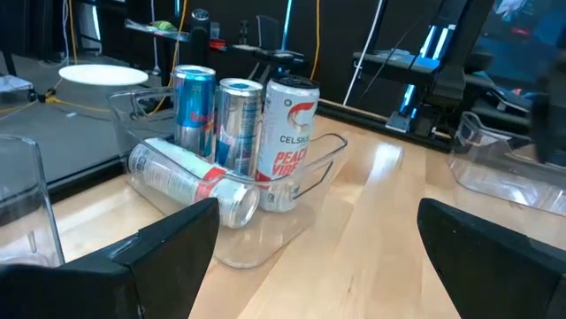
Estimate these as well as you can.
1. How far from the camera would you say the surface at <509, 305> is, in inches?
approximately 2.6 in
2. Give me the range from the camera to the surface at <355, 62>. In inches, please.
approximately 42.1 in
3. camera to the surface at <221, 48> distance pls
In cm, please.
approximately 236.6 cm
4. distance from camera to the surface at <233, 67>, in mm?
approximately 2532 mm
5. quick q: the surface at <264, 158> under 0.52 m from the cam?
yep
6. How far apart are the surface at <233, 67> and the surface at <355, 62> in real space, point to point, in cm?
approximately 169.8 cm
